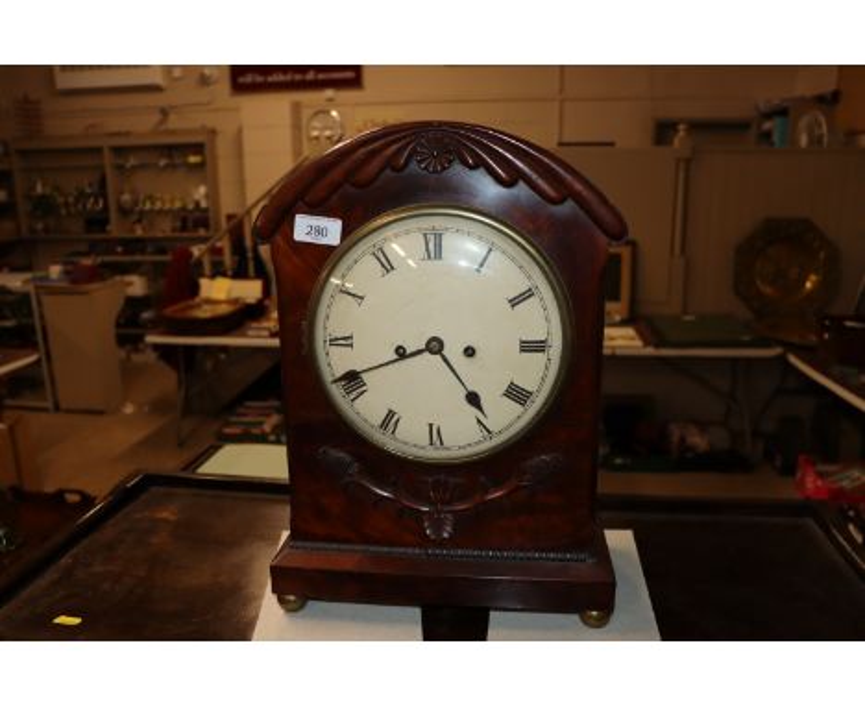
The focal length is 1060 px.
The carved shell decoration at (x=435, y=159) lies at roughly 86 cm from the camera.
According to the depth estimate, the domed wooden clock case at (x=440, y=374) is 89 cm from the camera.
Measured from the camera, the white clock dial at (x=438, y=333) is 88 cm away.
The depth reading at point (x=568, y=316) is 87 cm.
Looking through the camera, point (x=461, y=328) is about 88 cm away.
